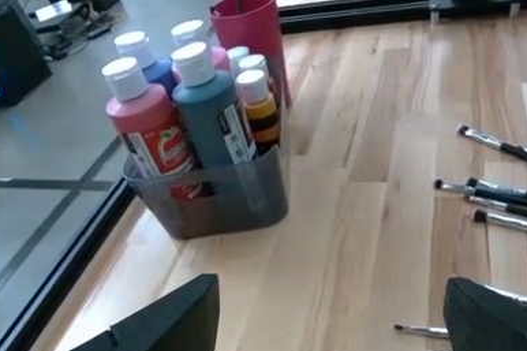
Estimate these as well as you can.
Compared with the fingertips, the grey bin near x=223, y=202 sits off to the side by seven centimetres to the left.
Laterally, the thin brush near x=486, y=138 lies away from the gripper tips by eighteen centimetres to the right.
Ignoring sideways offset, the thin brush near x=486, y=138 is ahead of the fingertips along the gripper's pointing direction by thirty-four centimetres.
